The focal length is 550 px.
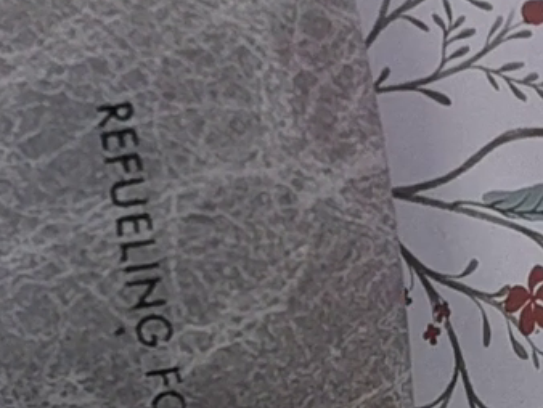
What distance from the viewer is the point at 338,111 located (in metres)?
0.07

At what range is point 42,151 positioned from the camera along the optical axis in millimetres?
65

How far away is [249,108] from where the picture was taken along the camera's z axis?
71mm

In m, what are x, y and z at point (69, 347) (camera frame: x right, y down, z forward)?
(-0.026, 0.018, 0.065)

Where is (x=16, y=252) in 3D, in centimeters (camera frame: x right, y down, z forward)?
(-3.2, 0.6, 6.4)

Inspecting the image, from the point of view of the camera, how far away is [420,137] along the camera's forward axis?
4.36 inches

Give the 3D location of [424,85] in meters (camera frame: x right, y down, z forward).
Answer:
(0.033, -0.025, 0.112)

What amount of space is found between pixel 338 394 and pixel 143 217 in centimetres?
3.5

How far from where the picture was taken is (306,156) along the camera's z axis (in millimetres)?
72

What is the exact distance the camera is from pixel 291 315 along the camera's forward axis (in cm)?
7.0

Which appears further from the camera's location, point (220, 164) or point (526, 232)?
point (526, 232)

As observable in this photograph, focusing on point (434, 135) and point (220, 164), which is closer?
point (220, 164)

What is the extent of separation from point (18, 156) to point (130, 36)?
0.84 inches

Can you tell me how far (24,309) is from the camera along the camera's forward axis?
6.4 centimetres

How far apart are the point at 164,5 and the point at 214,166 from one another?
0.074ft

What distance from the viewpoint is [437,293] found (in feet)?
0.36

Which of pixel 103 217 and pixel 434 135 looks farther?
pixel 434 135

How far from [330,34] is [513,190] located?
64 millimetres

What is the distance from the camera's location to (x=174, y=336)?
0.07 meters

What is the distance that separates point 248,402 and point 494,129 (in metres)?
0.08

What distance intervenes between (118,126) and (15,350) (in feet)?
0.11
